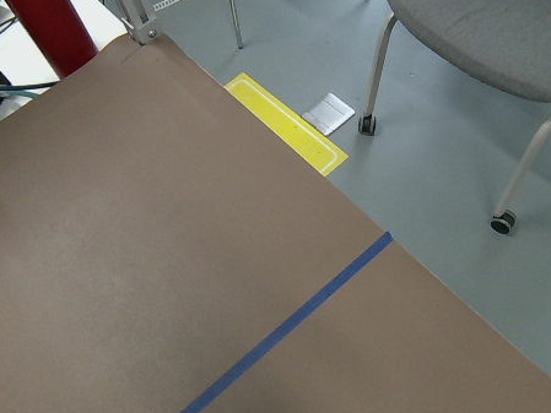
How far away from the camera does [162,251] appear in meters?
0.535

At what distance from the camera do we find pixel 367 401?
44.2 centimetres

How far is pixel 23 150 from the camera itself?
2.039 ft

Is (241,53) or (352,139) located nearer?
(352,139)

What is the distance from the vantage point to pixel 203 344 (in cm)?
48.5

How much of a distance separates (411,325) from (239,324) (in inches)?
5.71

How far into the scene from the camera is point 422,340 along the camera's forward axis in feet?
1.500

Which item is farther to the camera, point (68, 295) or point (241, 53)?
point (241, 53)

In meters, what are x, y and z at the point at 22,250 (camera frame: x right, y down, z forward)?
(-0.245, 0.043, 0.559)

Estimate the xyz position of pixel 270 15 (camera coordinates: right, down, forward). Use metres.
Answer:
(-0.016, -0.631, 1.876)

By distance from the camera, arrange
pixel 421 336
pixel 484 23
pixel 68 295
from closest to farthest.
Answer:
pixel 421 336, pixel 68 295, pixel 484 23

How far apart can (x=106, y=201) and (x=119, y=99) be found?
0.130m

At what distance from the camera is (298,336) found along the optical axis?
0.476 meters

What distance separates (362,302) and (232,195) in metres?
0.165

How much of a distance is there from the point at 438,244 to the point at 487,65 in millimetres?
479

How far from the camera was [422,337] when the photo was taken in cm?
45.8

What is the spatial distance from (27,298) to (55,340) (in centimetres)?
5.4

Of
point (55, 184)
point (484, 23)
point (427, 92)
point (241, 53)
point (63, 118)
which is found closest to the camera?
point (55, 184)

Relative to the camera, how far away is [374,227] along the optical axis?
51.2 centimetres

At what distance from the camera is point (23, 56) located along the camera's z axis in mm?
819

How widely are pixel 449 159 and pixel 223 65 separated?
0.763 m

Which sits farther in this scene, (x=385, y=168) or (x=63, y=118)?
(x=385, y=168)

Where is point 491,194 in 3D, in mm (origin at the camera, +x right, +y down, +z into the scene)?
(557, -32, 1446)
